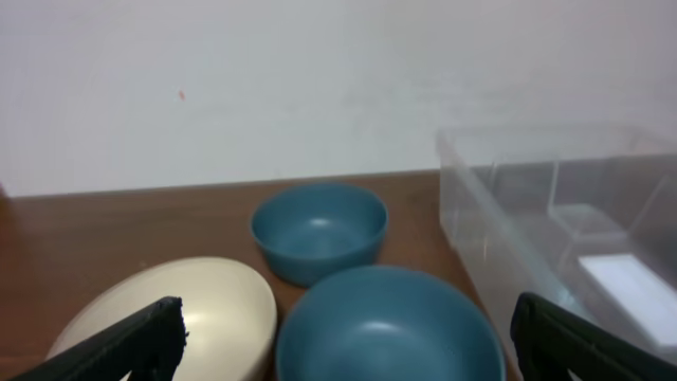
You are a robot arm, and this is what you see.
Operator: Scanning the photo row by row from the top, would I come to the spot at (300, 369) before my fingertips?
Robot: no
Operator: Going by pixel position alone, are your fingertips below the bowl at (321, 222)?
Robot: yes
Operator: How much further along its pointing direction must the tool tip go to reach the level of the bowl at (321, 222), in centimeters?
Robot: 35.5
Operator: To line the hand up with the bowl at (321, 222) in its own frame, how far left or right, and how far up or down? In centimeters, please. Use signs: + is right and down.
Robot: [-2.9, 18.7]
